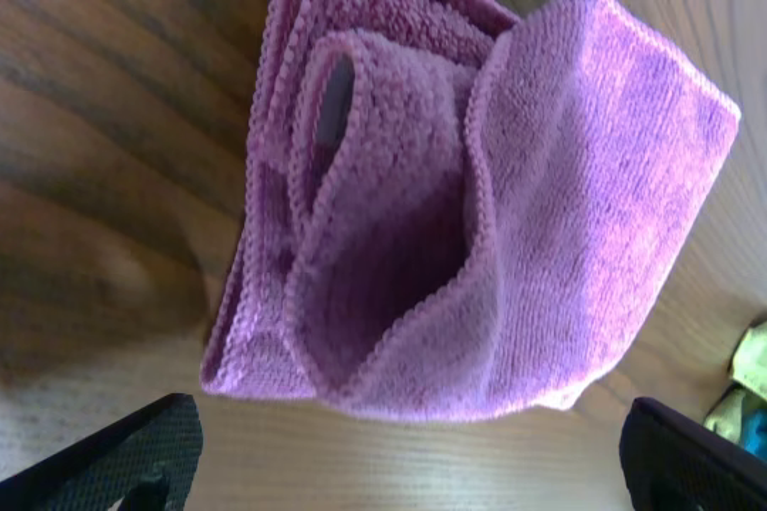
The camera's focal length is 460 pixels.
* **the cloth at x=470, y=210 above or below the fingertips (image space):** above
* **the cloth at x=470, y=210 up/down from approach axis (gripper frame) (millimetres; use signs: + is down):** -37
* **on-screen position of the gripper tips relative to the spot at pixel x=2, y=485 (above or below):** above
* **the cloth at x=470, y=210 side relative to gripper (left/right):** right
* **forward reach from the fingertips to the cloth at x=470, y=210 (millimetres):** 23
